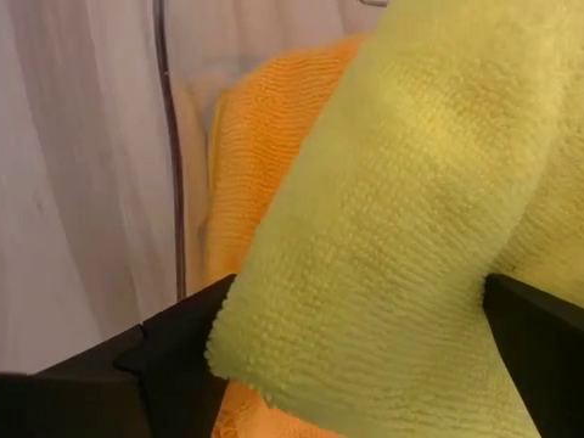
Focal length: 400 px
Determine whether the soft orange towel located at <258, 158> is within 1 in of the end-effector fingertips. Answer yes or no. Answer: No
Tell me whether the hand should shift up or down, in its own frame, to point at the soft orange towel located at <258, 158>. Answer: Up
